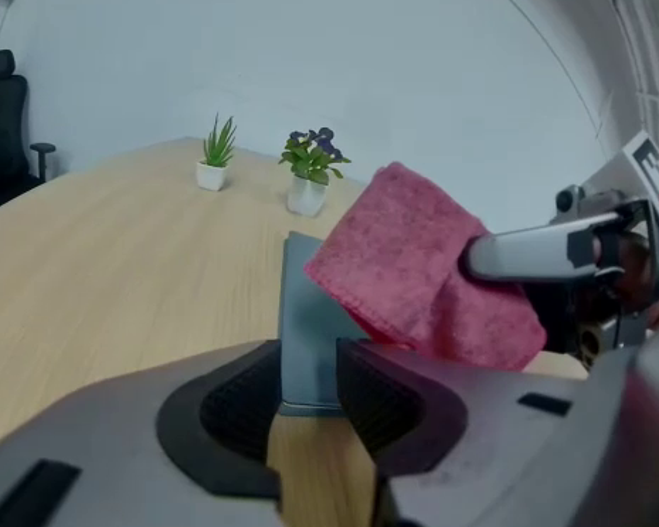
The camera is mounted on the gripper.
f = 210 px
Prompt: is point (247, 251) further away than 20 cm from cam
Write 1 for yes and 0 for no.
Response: 1

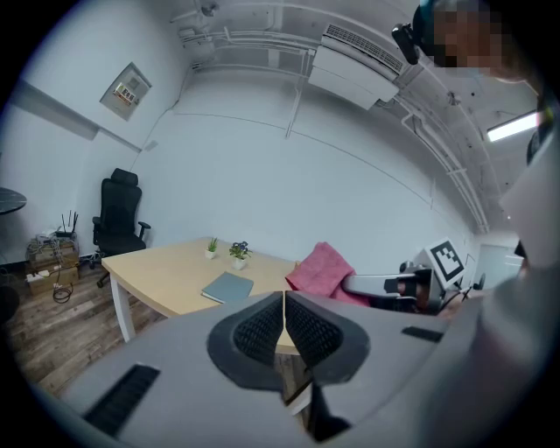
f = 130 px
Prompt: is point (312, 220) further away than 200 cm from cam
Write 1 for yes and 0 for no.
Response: 0

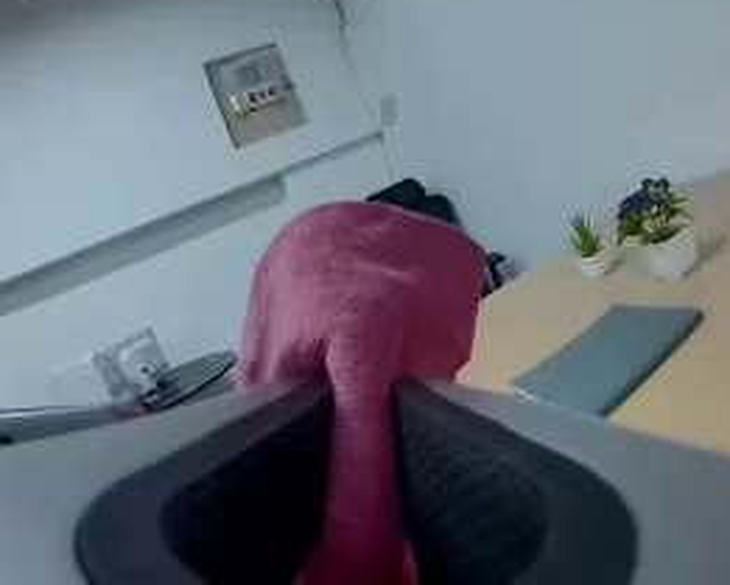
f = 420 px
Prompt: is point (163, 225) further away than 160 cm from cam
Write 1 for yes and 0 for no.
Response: 1

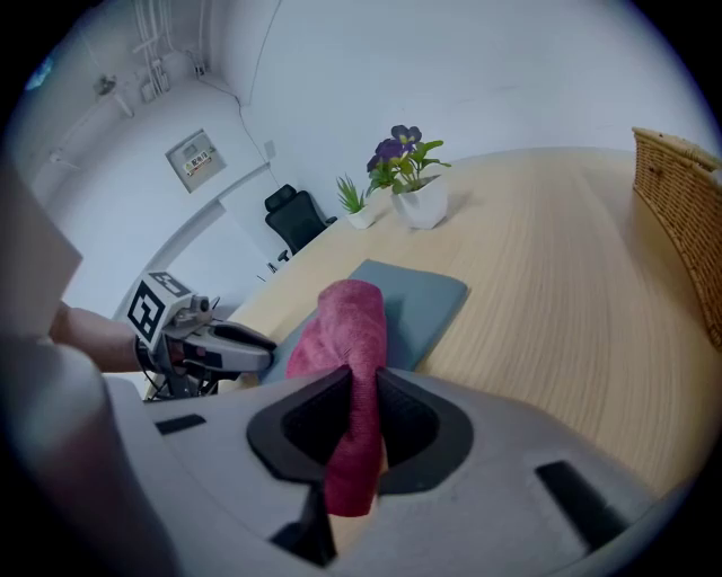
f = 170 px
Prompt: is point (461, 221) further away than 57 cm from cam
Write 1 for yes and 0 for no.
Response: 0

